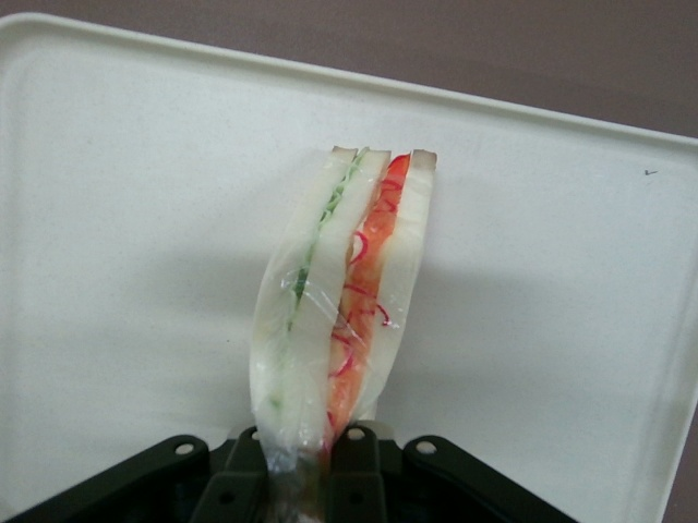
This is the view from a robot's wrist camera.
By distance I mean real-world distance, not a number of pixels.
Next, the distance between the spot at pixel x=546, y=21 and the spot at pixel x=519, y=378.
approximately 0.18 m
distance camera the sandwich located at x=337, y=306
approximately 0.13 m
What distance is there between the sandwich located at x=337, y=306 and the tray located at x=131, y=240?
approximately 0.13 m
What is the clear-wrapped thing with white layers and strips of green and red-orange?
It looks like a sandwich wrapped in clear plastic.
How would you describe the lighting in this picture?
Dim and soft, with faint shadows
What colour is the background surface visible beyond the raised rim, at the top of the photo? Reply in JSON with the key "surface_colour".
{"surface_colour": "greyish brown"}
